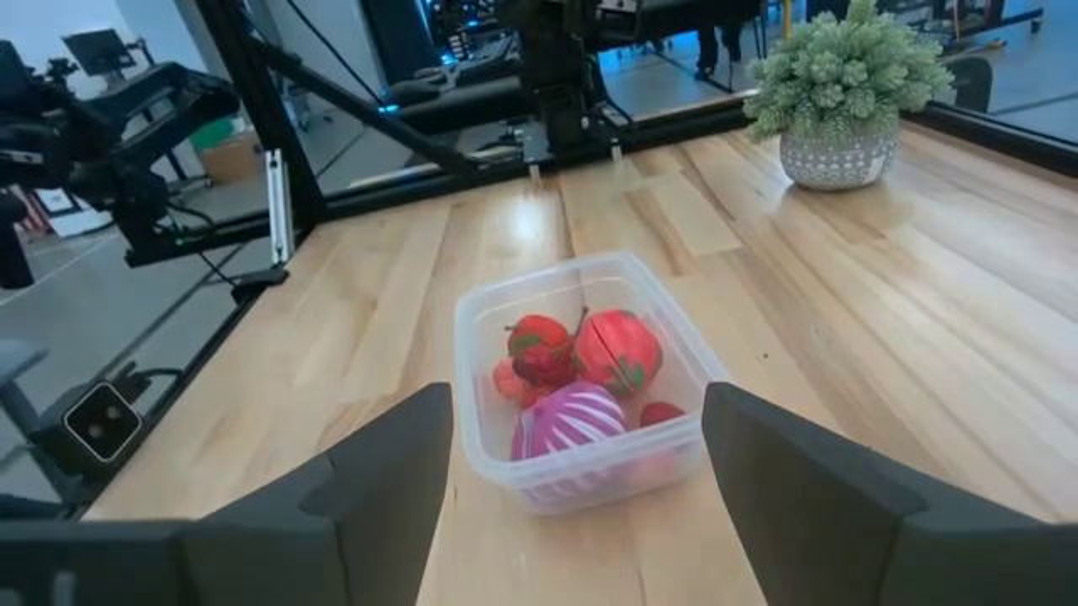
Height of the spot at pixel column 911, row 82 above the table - 88 mm.
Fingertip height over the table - 147 mm.
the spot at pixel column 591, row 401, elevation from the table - 52 mm.
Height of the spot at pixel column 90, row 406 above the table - 46 mm.
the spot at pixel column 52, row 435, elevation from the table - 46 mm.
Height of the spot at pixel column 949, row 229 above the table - 0 mm.
